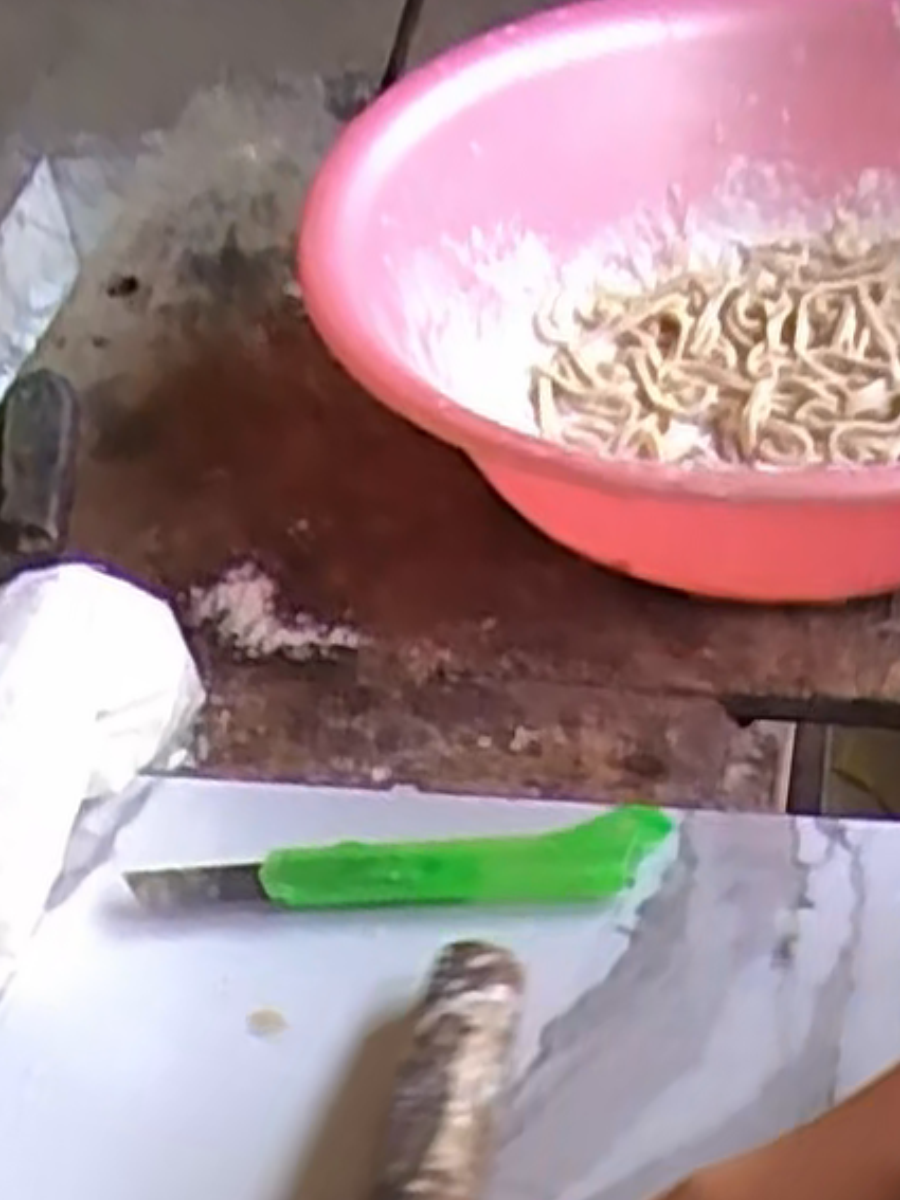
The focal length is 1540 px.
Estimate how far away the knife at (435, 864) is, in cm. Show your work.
Edges: (141, 906), (667, 840)
Actual size across the line of sight ~ 19.0 cm
Size in the image = sqrt((667 - 141)**2 + (906 - 840)**2) = 530 px
Depth = focal length * actual size / size in the image = 1540 * 19.0 / 530 = 55.2 cm
